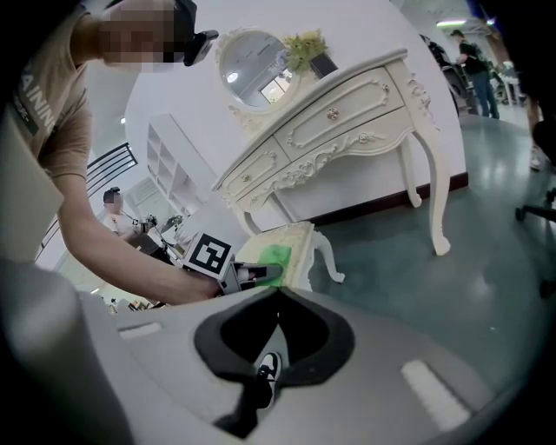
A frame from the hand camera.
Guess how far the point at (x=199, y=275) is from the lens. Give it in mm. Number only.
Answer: 182
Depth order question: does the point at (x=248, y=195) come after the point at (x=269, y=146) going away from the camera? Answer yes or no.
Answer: yes
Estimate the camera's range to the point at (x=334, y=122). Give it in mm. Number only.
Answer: 319
